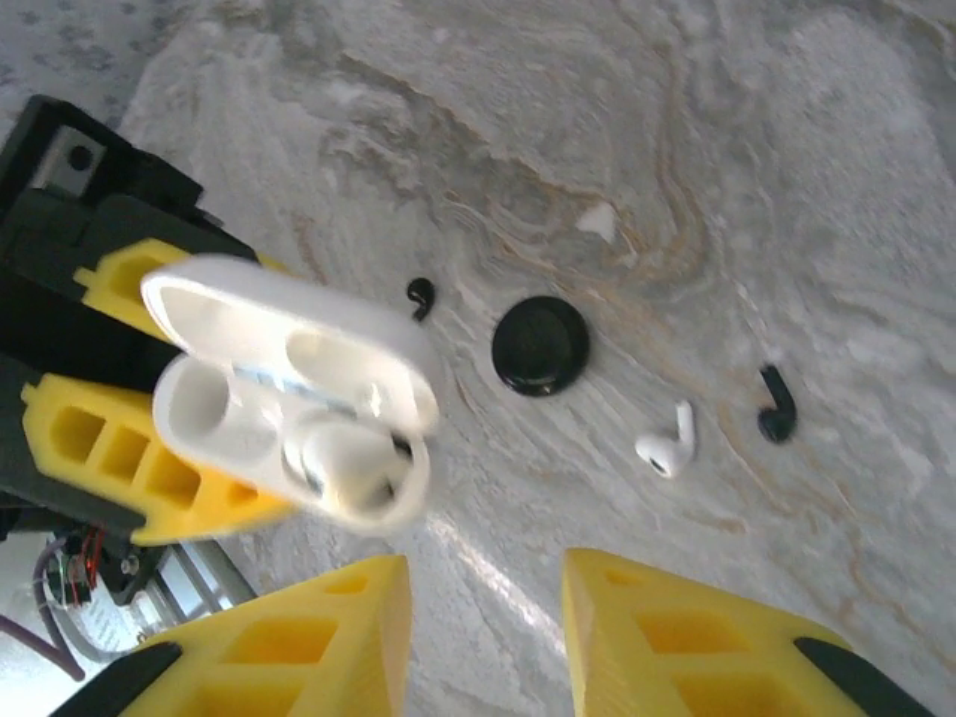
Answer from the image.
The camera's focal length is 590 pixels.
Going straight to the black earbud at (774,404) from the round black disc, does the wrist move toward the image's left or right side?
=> right
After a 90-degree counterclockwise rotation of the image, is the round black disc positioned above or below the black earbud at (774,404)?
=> below
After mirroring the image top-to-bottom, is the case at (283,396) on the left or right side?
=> left
